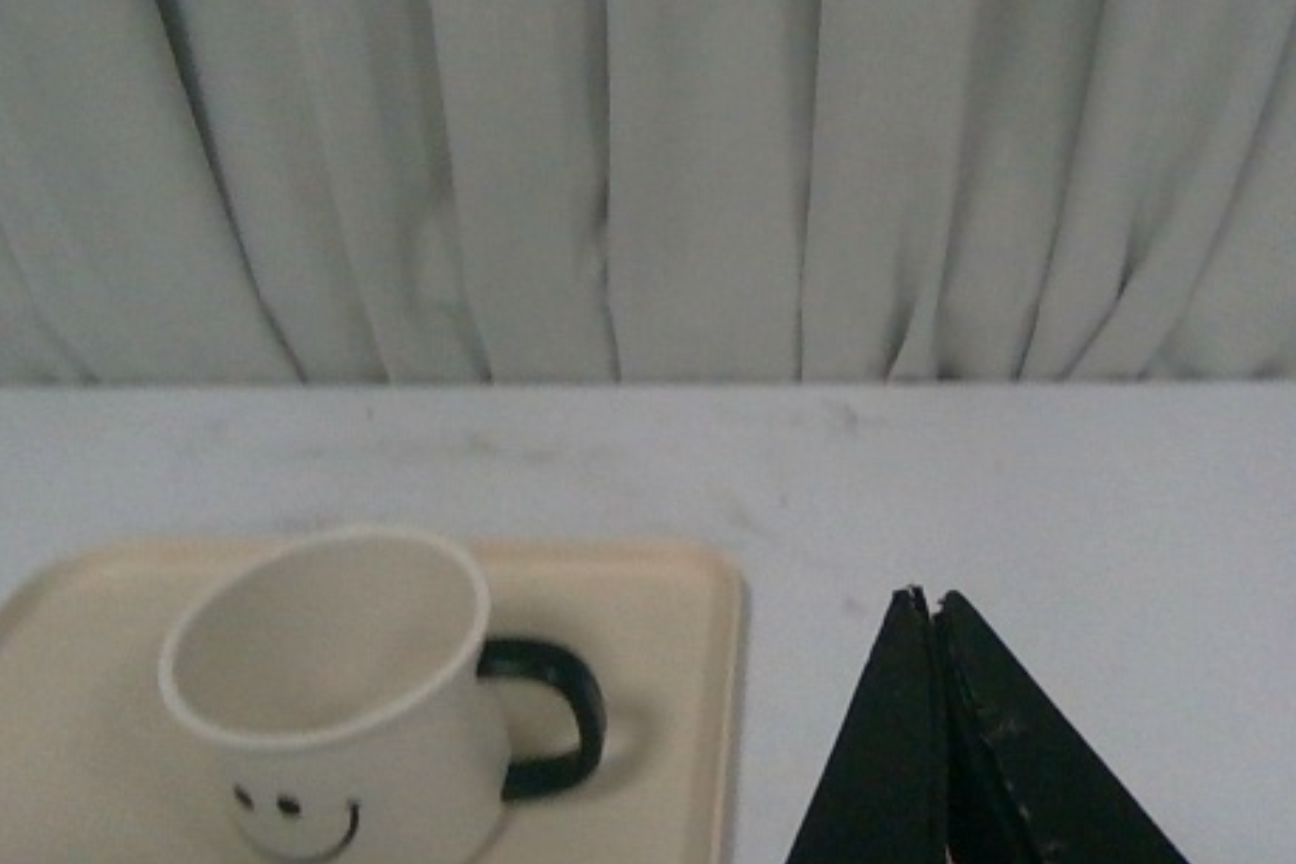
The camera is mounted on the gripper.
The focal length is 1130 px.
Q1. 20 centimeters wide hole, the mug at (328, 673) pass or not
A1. Yes

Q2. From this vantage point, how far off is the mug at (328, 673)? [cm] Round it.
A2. About 39 centimeters

